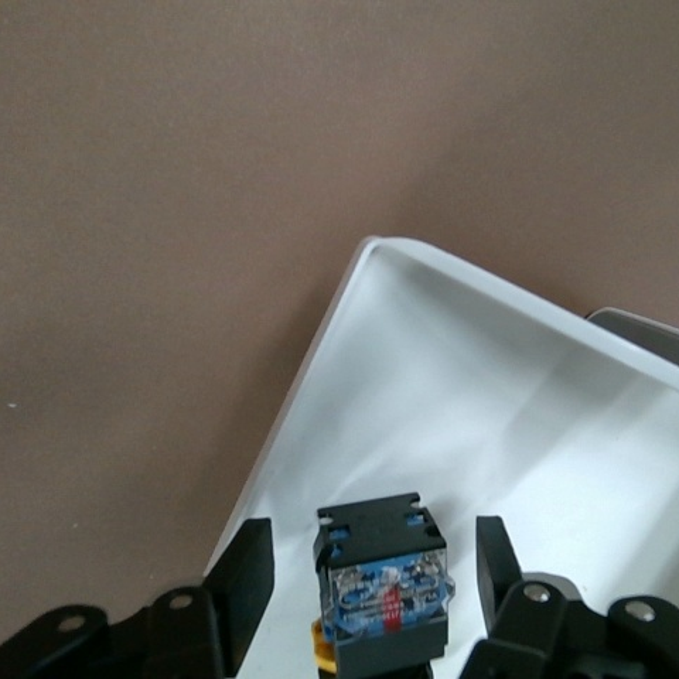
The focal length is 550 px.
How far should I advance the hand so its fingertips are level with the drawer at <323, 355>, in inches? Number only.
0.2
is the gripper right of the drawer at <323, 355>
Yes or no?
Yes
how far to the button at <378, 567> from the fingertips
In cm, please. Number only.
1.3
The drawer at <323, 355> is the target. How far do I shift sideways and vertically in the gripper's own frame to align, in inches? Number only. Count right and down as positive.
-0.6, -2.2
